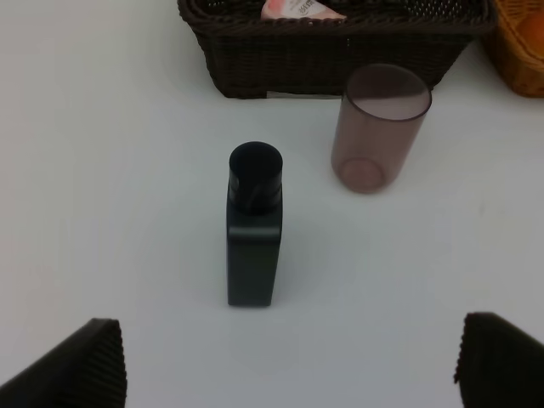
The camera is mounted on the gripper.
Operator: After a 180-degree roll of the camera about its lens axis, is the mauve cup pictured to the left or right of the dark pump bottle seen at (x=256, y=200)? Format: JSON
Robot: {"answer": "left"}
Operator: If the photo were flipped upside down, which of the dark pump bottle seen at (x=256, y=200) or the orange seen at (x=531, y=27) would end up nearer the top edge? Format: JSON
Robot: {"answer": "the dark pump bottle"}
Operator: If columns are counted from the image's right edge, is the orange seen at (x=531, y=27)'s column number minus the mauve cup's negative or positive? Format: JSON
Robot: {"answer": "negative"}
Operator: Cropping away the lower part of the picture bit by bit, which of the dark pump bottle seen at (x=256, y=200) or the orange seen at (x=531, y=27) is the last to remain? Format: JSON
Robot: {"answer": "the orange"}
